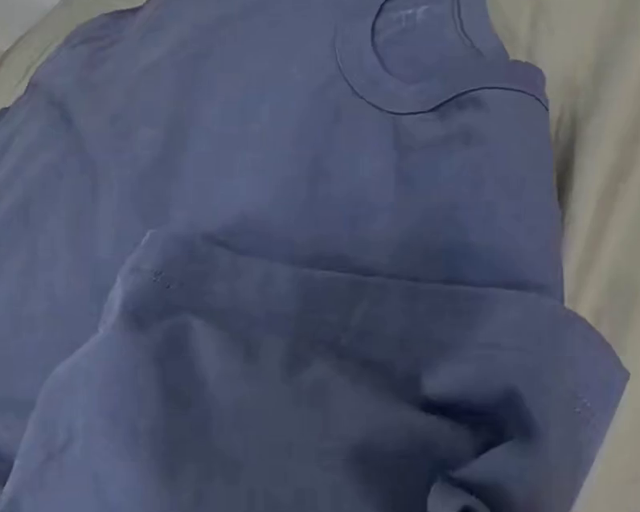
Is it the spot at <453, 332> or the spot at <69, 489> that's closer to the camera? The spot at <453, 332>
Find which of the spot at <516, 337> and the spot at <566, 159> lies farther from the camera. The spot at <566, 159>
Work out how far the spot at <470, 390> is from the camera's viewpoint. A rough figure will do. Don't use digits. One hundred eleven millimetres
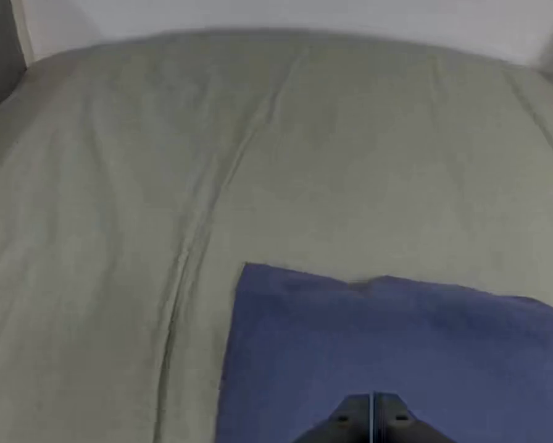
Is it the spot at <371, 0> or the spot at <206, 135> that's closer to the camera? The spot at <206, 135>
Find which of the spot at <270, 209> and the spot at <325, 55> lies farther from the camera. The spot at <325, 55>
Work out how far the spot at <181, 297> is from the camera's viewpoint. A rough figure will do. Don't use digits. Two hundred ninety-one millimetres
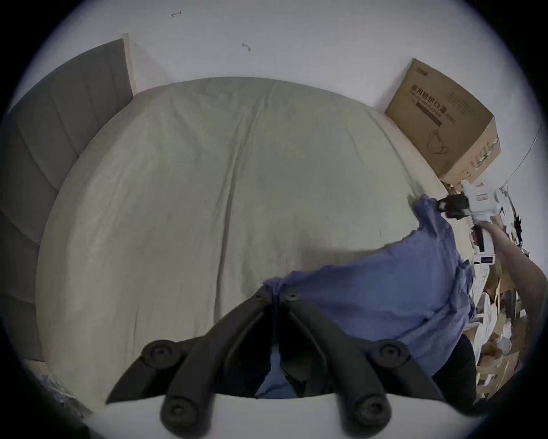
Is it the spot at <169, 150> or the spot at <233, 290> that's closer to the camera? The spot at <233, 290>
Find which of the spot at <408, 170> and the spot at <314, 320> lies farther from the camera. The spot at <408, 170>
Work out how far the spot at <229, 169> is from the camera's viewpoint. A rough figure will do. Don't use digits. Two hundred fifty-nine millimetres
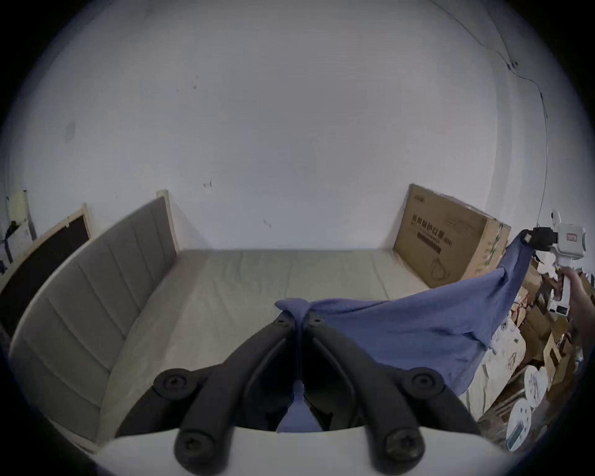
Is it the spot at <331, 112> or the spot at <302, 220> that's closer to the camera? The spot at <331, 112>
Find which of the spot at <338, 174> and the spot at <215, 334> lies farther from the camera. The spot at <338, 174>
Work out how far the spot at <311, 283> is from the camera's viewpoint. A rough figure will do. Don't use digits. Eight hundred twelve millimetres
